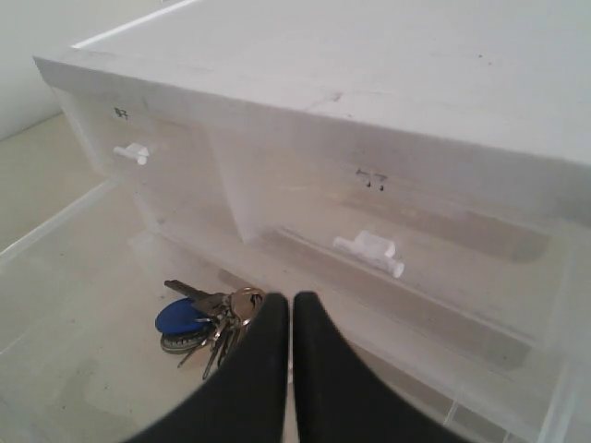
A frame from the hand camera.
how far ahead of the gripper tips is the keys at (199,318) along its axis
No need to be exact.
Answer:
14 centimetres
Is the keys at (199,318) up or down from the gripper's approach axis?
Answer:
Down
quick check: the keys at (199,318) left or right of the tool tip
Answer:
Left
